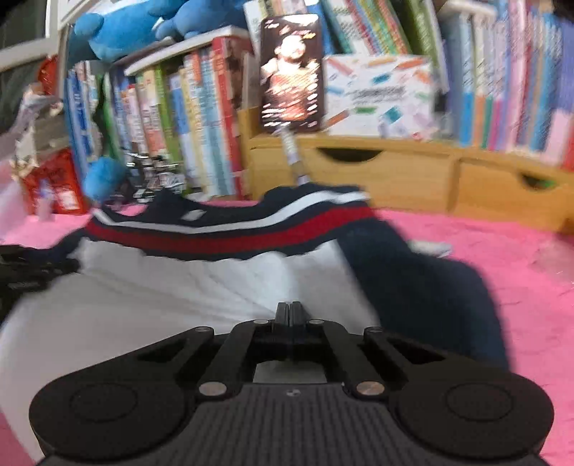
Query: the depth at the spot at pixel (465, 188)?
Result: 249 millimeters
Query: Tell me the distance from the camera to the spot at pixel (306, 124).
Result: 298 millimeters
Query: Guess how far the spot at pixel (187, 147) is from the lens.
Result: 382 millimeters
Query: How much distance lies between the spot at pixel (187, 147) and the spot at pixel (478, 143), point to point?
Result: 406 millimeters
